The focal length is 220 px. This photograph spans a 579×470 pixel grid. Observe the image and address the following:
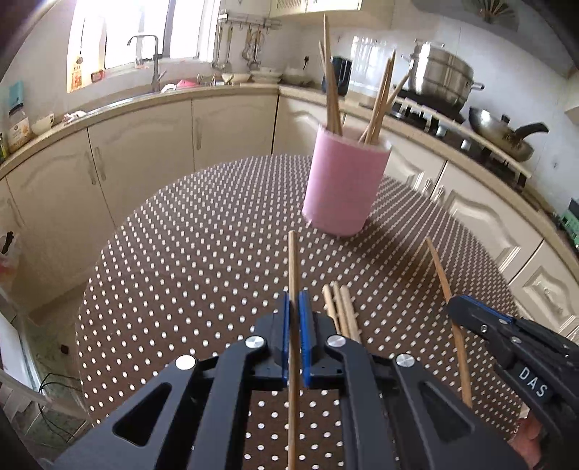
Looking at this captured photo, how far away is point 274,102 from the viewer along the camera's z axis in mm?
939

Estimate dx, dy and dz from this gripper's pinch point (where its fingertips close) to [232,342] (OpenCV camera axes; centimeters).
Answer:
(-4.4, 4.1, 2.1)

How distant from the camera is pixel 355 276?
0.713 feet

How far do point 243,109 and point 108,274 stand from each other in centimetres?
94.3

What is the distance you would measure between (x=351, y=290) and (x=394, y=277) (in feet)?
0.192

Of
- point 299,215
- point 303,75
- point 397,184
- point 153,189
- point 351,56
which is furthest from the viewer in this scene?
point 303,75

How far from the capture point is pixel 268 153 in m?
1.137

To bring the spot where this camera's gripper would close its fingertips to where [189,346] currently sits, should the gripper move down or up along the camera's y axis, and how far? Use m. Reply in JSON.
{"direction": "down", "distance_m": 0.044}

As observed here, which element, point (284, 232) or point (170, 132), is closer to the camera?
point (284, 232)

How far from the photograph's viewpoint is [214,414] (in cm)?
4.2

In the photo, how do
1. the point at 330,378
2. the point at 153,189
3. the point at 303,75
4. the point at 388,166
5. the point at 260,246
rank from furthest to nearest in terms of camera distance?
the point at 303,75, the point at 153,189, the point at 388,166, the point at 260,246, the point at 330,378

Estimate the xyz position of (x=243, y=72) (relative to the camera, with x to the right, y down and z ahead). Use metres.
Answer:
(-0.334, -1.184, 1.202)

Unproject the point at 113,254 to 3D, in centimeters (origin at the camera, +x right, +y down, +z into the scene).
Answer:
(-19.6, 1.4, 18.7)

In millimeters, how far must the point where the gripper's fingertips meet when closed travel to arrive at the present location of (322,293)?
73

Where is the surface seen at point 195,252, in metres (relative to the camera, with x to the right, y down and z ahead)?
(-0.097, 0.011, 0.209)

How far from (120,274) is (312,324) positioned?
200 millimetres

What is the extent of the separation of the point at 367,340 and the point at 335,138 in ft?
0.601

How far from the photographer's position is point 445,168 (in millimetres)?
538

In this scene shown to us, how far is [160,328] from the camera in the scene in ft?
0.479

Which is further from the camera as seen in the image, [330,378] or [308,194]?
[308,194]

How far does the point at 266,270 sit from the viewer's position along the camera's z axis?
0.208m

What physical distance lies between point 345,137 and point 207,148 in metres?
0.828

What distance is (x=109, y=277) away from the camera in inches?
6.50

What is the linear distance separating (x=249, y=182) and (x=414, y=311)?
0.907ft

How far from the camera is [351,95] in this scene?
1.178m

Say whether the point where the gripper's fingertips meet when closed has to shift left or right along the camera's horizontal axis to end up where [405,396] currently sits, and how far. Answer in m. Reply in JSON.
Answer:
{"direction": "right", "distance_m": 0.033}

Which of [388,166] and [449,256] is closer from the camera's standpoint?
[449,256]
